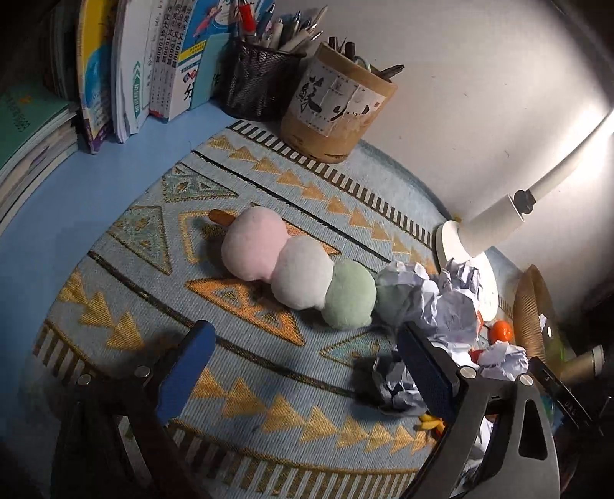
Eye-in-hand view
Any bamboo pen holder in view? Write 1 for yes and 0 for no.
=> 1
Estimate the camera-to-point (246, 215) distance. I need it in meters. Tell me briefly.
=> Its depth is about 0.147 m.
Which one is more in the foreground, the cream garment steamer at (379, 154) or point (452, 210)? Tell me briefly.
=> I'd need a view that shows the cream garment steamer, and this one doesn't.
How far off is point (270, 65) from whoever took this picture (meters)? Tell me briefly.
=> The camera is 0.197 m from point (270, 65).
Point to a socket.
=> This photo doesn't show any socket.
